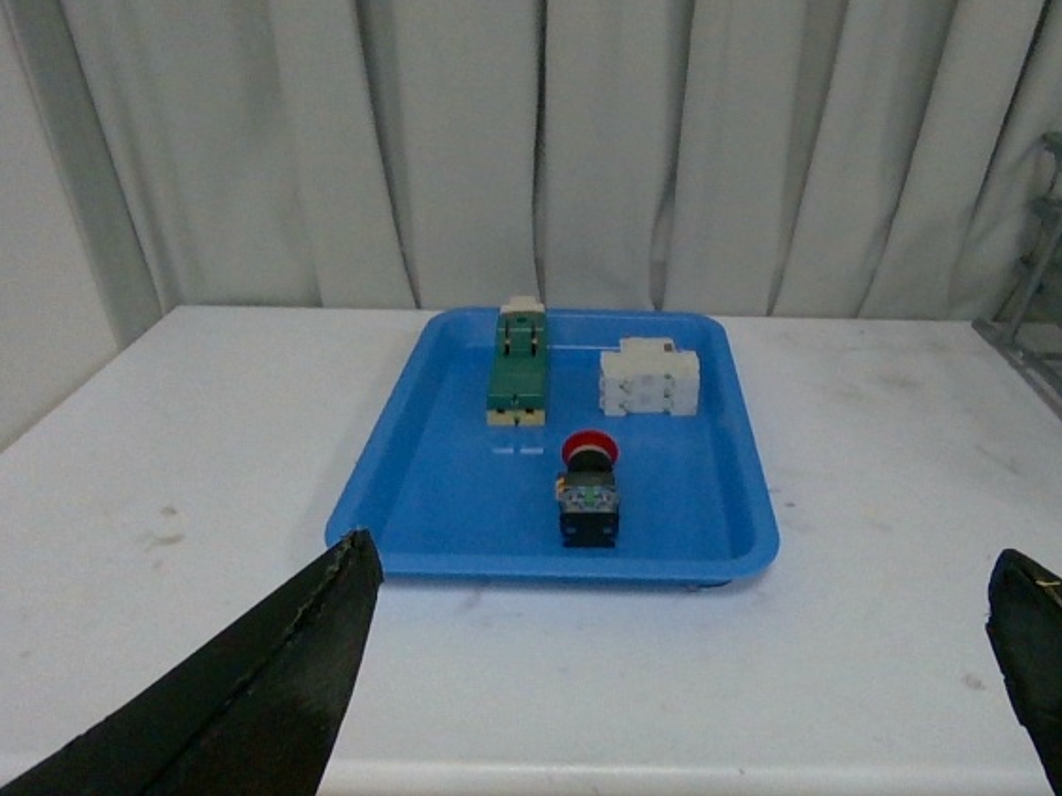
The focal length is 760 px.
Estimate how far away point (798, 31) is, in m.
0.603
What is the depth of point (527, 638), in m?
0.410
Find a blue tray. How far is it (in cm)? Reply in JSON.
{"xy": [449, 491], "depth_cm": 51.5}
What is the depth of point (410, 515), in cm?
49.3
